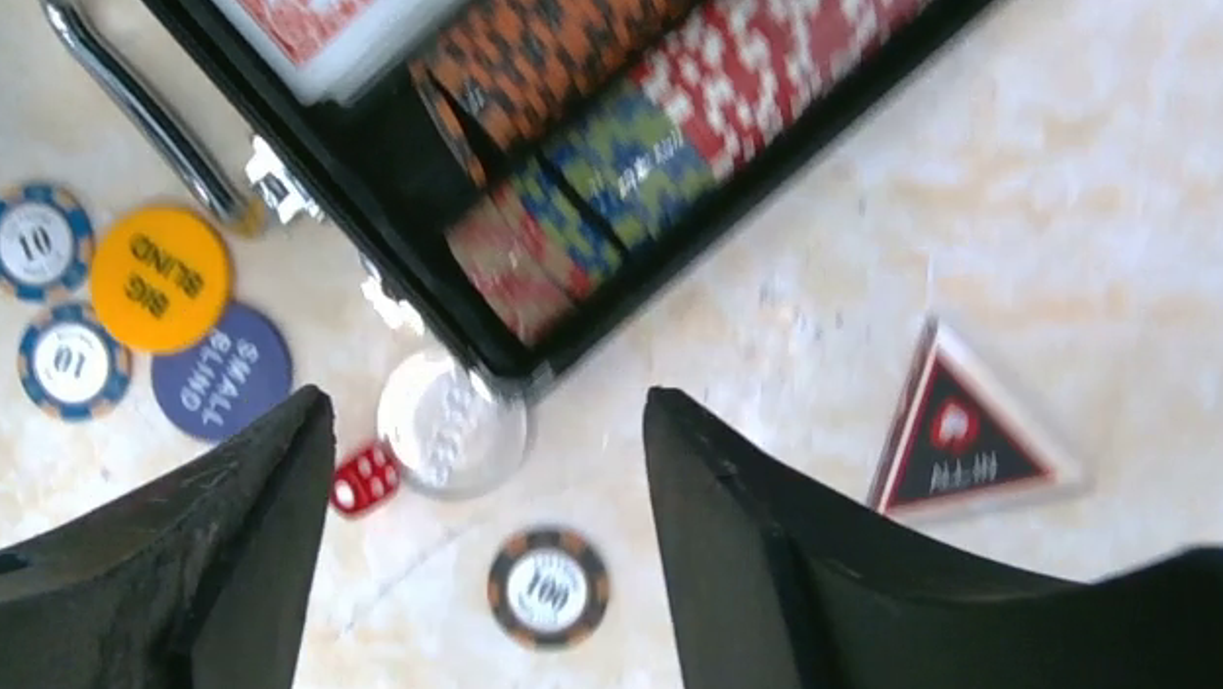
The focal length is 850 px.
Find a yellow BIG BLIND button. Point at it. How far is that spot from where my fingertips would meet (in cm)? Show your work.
Where the fingertips would meet: at (492, 401), depth ≈ 14.9 cm
Yellow BIG BLIND button: at (159, 282), depth ≈ 27.9 cm
Ahead = object depth - fingertip depth = 27.9 - 14.9 = 13.0 cm
Right of the fingertips ≈ -11.4 cm
Down from the fingertips ≈ -2.1 cm
Distance = √(ahead² + right² + down²) = √(13.0² + (-11.4)² + (-2.1)²) = 17.4 cm
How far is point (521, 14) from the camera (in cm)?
22.6
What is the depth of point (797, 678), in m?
0.074
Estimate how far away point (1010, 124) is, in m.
0.262
